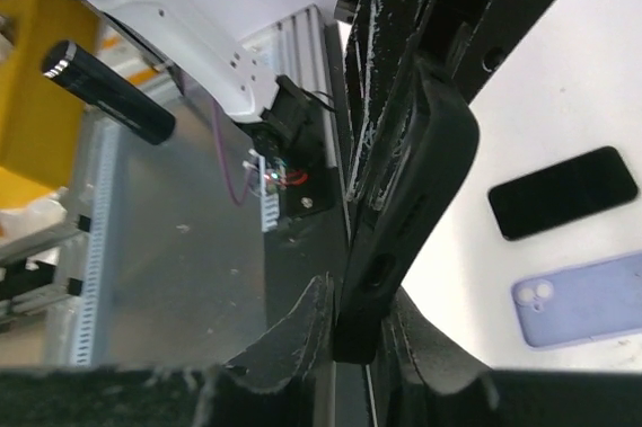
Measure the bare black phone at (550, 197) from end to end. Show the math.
True size ≈ 14.3 cm
Edge pixels: (496, 217), (628, 170)
Apparent size = sqrt((628 - 496)^2 + (217 - 170)^2) = 140 px
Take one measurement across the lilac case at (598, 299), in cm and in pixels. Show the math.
True size ≈ 7.3 cm
Edge pixels: (590, 264), (607, 336)
Apparent size = sqrt((607 - 590)^2 + (336 - 264)^2) = 74 px
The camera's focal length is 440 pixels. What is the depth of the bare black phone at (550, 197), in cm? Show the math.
Depth = focal length * true size / apparent size = 440 * 14.3 / 140 = 44.9 cm
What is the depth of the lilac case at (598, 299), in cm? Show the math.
Depth = focal length * true size / apparent size = 440 * 7.3 / 74 = 43.4 cm
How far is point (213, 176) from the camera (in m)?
0.708
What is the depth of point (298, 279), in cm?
57.8
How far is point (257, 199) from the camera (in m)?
0.654
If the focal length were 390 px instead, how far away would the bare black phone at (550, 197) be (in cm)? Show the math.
Depth = focal length * true size / apparent size = 390 * 14.3 / 140 = 39.8 cm
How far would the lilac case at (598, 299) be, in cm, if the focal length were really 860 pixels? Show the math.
Depth = focal length * true size / apparent size = 860 * 7.3 / 74 = 84.8 cm
